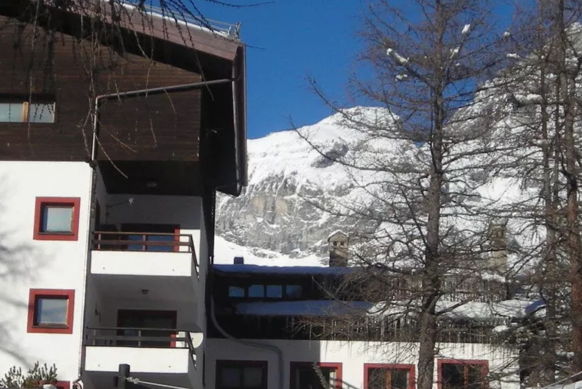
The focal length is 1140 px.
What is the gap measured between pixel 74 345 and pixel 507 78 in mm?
12971

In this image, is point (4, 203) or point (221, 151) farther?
point (221, 151)

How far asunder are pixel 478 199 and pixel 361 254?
9.18 feet

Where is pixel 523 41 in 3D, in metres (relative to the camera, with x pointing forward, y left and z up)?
(25.27, -5.11, 3.37)

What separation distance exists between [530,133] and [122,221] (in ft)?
44.6

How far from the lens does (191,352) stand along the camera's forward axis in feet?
99.8

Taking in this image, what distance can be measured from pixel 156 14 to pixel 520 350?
2099cm

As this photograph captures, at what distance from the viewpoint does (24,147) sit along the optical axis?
30.1 metres

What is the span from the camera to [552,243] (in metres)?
23.2

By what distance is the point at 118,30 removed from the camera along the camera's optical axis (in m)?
4.90

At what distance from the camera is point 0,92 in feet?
101

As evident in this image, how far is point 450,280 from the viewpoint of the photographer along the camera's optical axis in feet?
77.3

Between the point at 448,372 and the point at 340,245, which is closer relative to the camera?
the point at 340,245

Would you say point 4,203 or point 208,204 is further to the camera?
point 208,204

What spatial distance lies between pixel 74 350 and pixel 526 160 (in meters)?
12.7

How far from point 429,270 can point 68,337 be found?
35.0 ft

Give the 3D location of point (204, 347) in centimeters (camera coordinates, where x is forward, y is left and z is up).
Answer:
(3557, 272, -479)

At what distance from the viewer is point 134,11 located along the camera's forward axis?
4824 millimetres

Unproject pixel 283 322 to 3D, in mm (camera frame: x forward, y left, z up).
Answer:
(36857, 254, -4128)

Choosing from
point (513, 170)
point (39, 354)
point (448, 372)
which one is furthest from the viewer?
point (448, 372)

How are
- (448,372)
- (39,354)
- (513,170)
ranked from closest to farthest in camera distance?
(513,170) < (39,354) < (448,372)

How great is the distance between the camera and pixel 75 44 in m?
5.11

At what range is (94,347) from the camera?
29730mm
